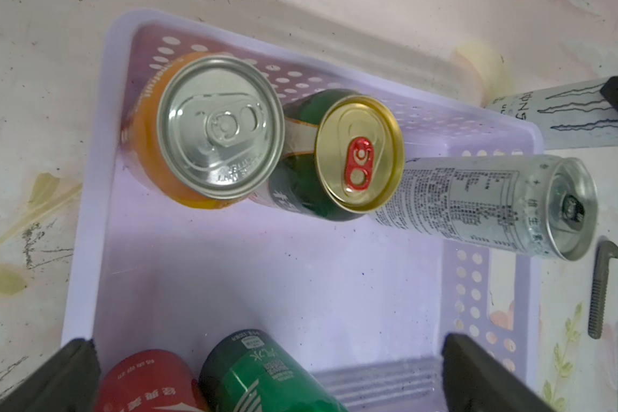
With x increasing to the right across the image, is the x-coordinate of the dark green can near 334,178 greater than that of the orange can near 202,130?
Options: yes | no
-> yes
To crop this photo so the slim can near 520,204 is cut out but the orange can near 202,130 stays in, which side should be trimmed: right or left?
Options: left | right
-> right
With y measured downward from the top of the image, whose center has the higher y number, the orange can near 202,130 or the slim can near 520,204?
Options: the orange can | the slim can
-> the slim can
If a crop mistakenly cut the slim can near 520,204 out of the photo, which half was removed, right or left?
Options: left | right
-> right
